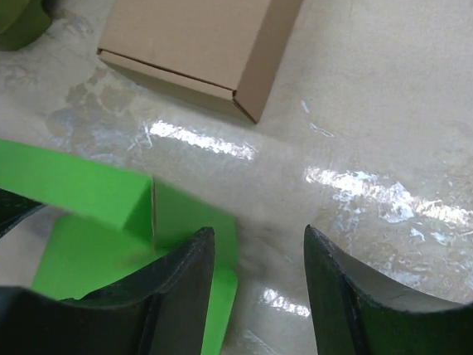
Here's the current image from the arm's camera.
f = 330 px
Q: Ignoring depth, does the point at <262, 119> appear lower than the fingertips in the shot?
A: No.
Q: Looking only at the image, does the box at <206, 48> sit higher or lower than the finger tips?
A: The box at <206, 48> is higher in the image.
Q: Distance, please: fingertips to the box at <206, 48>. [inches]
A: The gap is 4.0 in.
